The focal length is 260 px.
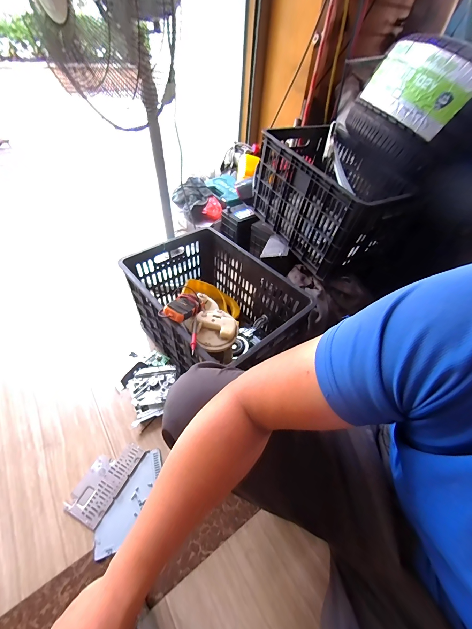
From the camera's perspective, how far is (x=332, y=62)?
1199mm

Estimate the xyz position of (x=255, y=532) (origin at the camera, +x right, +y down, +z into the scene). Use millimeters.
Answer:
(45, 495, 589)

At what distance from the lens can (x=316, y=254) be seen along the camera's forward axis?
876mm

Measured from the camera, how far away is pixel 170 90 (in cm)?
54.2

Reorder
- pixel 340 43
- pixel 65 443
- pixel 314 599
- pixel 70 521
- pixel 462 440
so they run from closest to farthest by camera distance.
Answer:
1. pixel 462 440
2. pixel 314 599
3. pixel 70 521
4. pixel 65 443
5. pixel 340 43

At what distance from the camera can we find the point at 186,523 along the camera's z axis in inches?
10.99

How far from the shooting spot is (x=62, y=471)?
2.139 feet

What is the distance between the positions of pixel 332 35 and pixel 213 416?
1596 millimetres

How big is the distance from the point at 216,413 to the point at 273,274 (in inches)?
21.27

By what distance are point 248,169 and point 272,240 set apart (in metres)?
0.571

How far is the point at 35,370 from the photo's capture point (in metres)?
0.871

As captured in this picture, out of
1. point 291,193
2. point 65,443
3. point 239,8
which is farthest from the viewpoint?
point 239,8

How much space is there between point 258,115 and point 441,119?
1.205 metres

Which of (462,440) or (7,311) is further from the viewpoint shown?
(7,311)

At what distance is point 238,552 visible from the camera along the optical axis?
0.561 metres

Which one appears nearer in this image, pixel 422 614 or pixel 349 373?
pixel 349 373

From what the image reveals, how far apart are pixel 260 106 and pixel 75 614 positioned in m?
1.974

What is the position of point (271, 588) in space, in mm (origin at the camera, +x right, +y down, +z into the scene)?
(72, 556, 526)

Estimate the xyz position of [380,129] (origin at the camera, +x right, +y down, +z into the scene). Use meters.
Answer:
(0.403, -0.517, 0.722)

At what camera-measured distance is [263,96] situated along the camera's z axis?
4.814 ft

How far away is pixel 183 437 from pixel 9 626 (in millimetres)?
582

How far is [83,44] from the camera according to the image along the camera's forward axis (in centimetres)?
62.5

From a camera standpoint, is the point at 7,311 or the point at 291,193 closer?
the point at 291,193
